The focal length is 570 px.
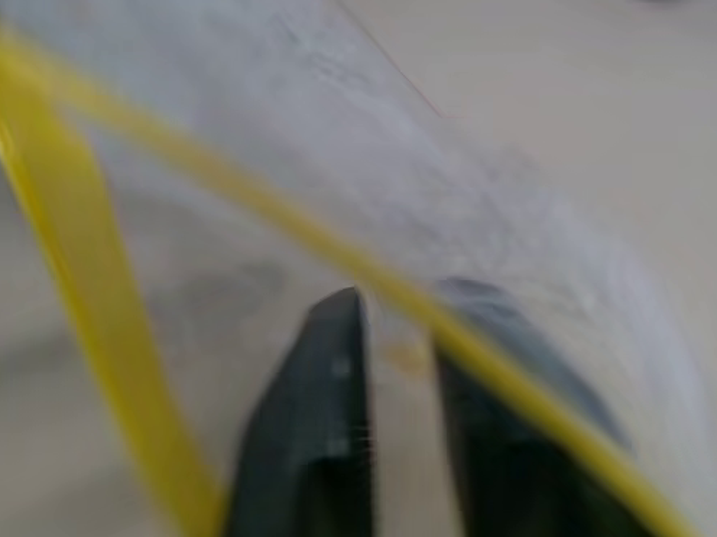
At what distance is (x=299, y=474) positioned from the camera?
66 mm

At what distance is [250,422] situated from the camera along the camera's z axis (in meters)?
0.07

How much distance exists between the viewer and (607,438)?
0.07m

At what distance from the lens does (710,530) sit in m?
0.15

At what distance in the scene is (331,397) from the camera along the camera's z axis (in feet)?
0.24

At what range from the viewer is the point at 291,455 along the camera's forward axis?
0.219ft

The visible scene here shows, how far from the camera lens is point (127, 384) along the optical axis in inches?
4.35

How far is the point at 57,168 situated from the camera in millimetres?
122

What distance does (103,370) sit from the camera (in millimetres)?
110
